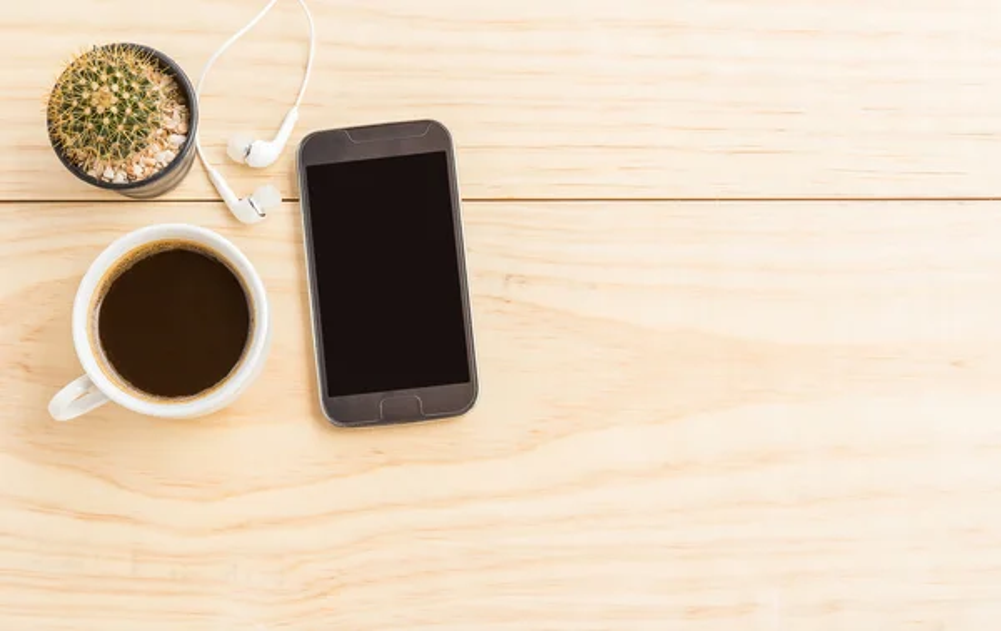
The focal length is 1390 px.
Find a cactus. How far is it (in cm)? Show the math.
Pixel: (109, 106)
Endpoints: (65, 156), (152, 55)
Size in the image = √((152 - 65)² + (156 - 55)²) = 133 px
Actual size ≈ 5.9 cm
Distance = focal length × actual size / size in the image = 1390 × 5.9 / 133 = 61.7 cm
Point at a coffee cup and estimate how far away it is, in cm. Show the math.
Pixel: (167, 326)
Endpoints: (49, 411), (252, 266)
Size in the image = √((252 - 49)² + (411 - 266)²) = 249 px
Actual size ≈ 11.6 cm
Distance = focal length × actual size / size in the image = 1390 × 11.6 / 249 = 64.8 cm
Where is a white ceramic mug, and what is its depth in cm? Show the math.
Pixel: (102, 369)
Endpoints: (49, 408), (254, 269)
Size in the image = √((254 - 49)² + (408 - 269)²) = 248 px
Actual size ≈ 11.1 cm
Distance = focal length × actual size / size in the image = 1390 × 11.1 / 248 = 62.2 cm
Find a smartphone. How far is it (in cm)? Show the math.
Pixel: (386, 274)
Endpoints: (372, 127), (402, 421)
Size in the image = √((402 - 372)² + (421 - 127)²) = 296 px
Actual size ≈ 14.3 cm
Distance = focal length × actual size / size in the image = 1390 × 14.3 / 296 = 67.2 cm
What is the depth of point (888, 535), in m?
0.68
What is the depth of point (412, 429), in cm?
67.4
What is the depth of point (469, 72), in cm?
68.6
